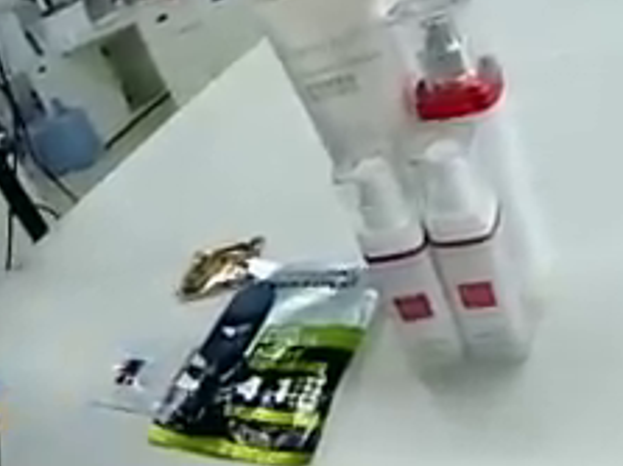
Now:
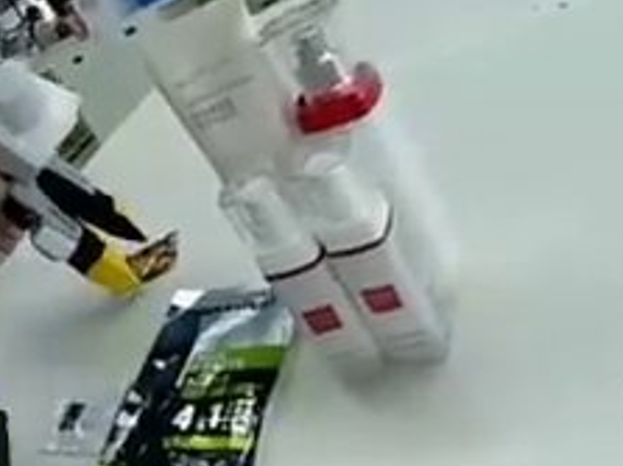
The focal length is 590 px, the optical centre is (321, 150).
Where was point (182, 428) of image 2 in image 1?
[247, 398]
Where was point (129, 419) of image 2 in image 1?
[191, 383]
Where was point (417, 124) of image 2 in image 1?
[525, 124]
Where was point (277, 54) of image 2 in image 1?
[406, 36]
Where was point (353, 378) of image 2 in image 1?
[430, 368]
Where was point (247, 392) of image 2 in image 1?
[318, 370]
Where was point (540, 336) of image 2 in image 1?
[620, 352]
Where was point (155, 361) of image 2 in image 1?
[224, 327]
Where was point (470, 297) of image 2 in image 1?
[558, 302]
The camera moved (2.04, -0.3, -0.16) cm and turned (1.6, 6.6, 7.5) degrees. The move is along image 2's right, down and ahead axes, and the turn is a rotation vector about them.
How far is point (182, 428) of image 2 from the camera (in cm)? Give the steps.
Same point in image 1: (247, 398)
Lens distortion: too large to triangulate
Depth ≈ 29.6 cm
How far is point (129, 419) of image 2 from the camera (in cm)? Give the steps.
Same point in image 1: (191, 383)
Lens distortion: too large to triangulate
Depth ≈ 31.9 cm
